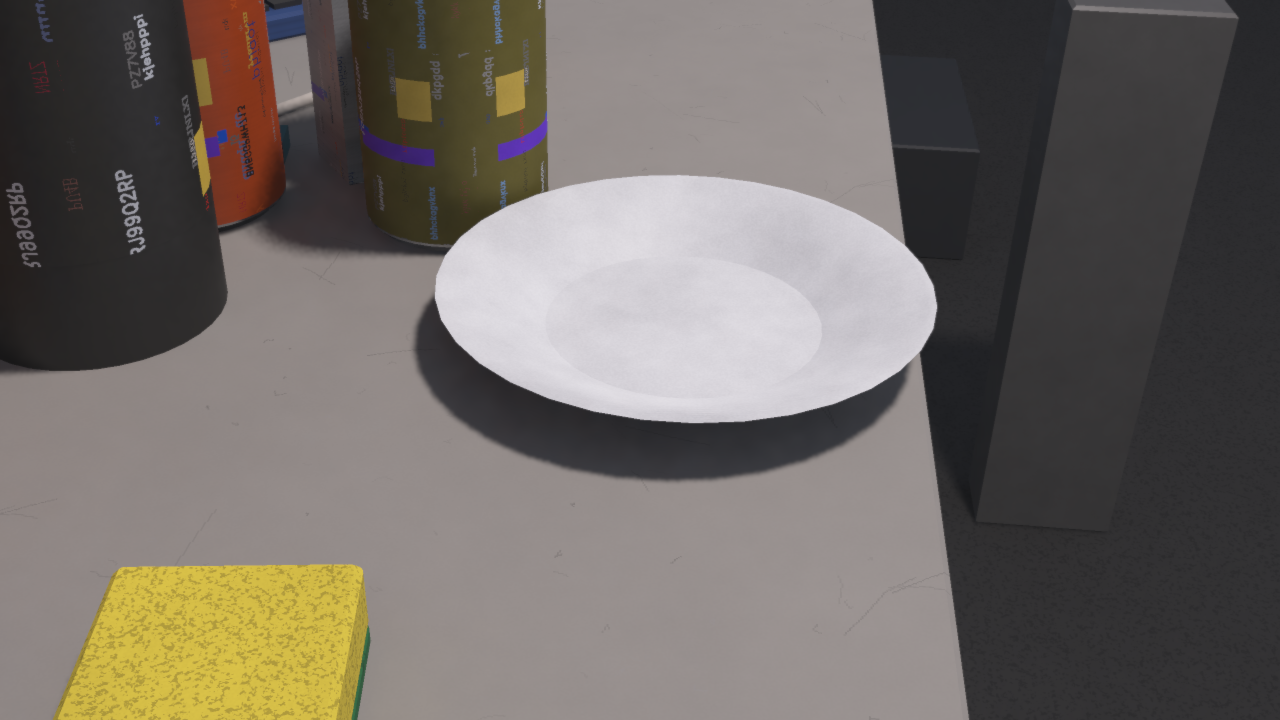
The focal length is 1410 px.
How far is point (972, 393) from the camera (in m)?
2.187
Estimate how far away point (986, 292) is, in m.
2.458
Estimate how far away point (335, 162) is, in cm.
60.9
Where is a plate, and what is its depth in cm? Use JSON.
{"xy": [685, 299], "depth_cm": 51.8}
